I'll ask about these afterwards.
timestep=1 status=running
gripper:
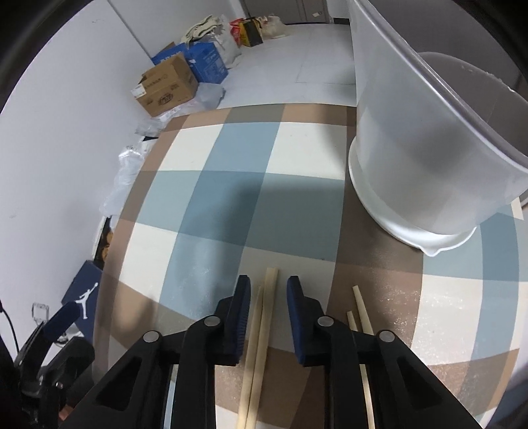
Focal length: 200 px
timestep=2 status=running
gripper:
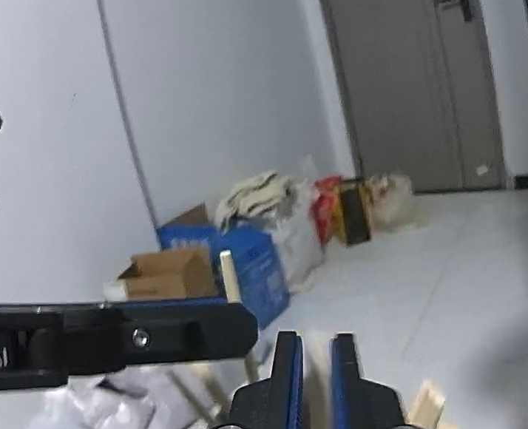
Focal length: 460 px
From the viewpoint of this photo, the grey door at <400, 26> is 212.9 cm away.
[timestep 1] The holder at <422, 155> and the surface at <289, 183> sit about 10.5 cm from each other.
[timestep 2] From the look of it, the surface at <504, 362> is 93.1 cm from the camera.
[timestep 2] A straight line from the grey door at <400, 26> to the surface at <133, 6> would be 139.8 cm long.
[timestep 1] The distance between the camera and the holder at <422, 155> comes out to 5.2 cm.
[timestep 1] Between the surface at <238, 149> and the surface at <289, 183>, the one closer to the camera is the surface at <289, 183>.
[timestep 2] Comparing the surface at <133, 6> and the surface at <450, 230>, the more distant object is the surface at <450, 230>.
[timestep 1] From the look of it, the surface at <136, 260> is 16.1 cm from the camera.
